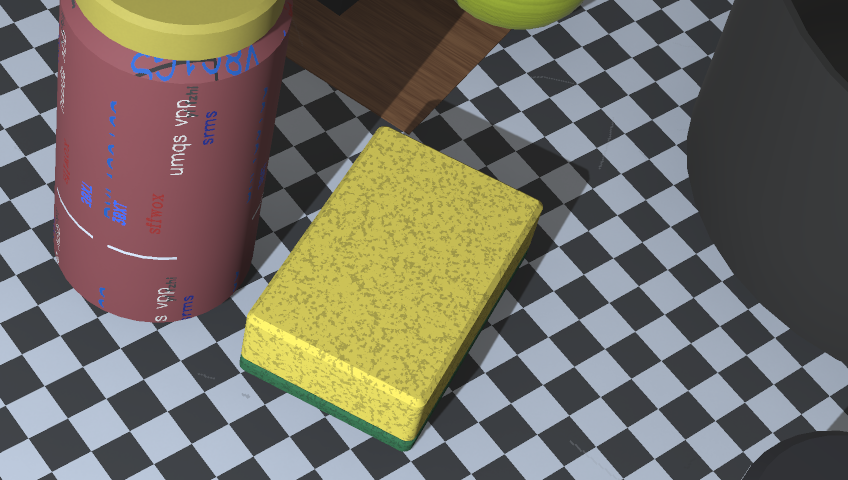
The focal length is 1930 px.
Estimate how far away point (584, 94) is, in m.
0.77
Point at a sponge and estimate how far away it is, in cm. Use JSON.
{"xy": [390, 287], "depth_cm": 65.6}
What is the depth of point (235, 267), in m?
0.66
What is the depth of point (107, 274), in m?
0.64
